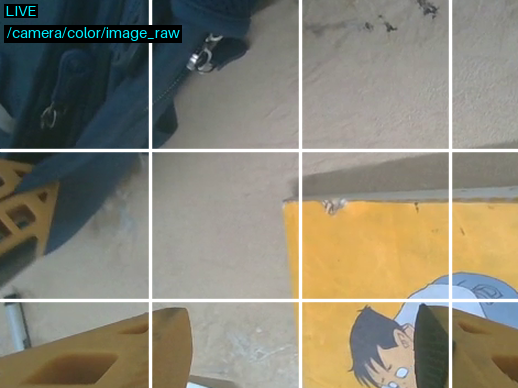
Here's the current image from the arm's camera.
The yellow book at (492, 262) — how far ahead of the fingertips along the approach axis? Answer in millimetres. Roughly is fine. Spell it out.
fifty-two millimetres
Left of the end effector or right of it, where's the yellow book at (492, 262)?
right
